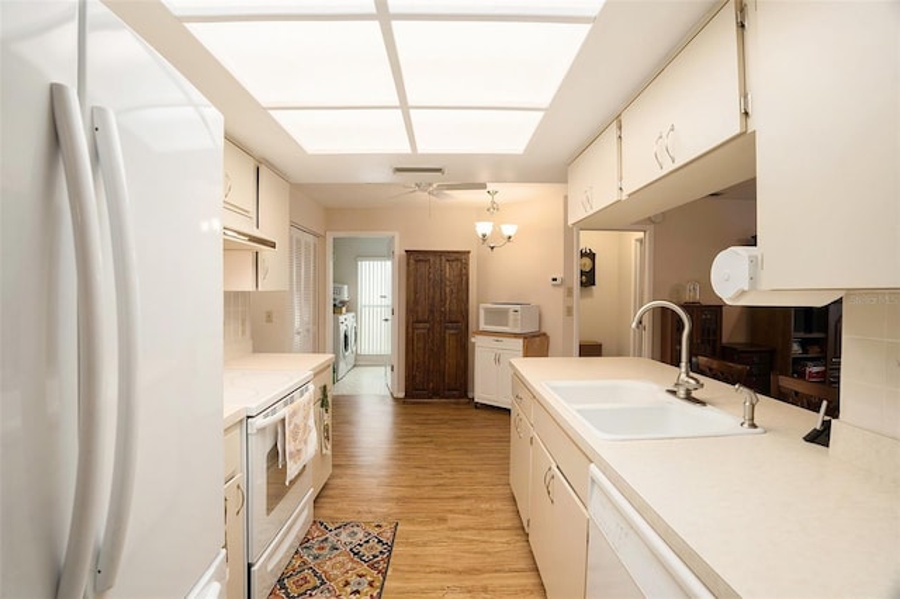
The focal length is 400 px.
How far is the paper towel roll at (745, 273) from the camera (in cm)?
103.1
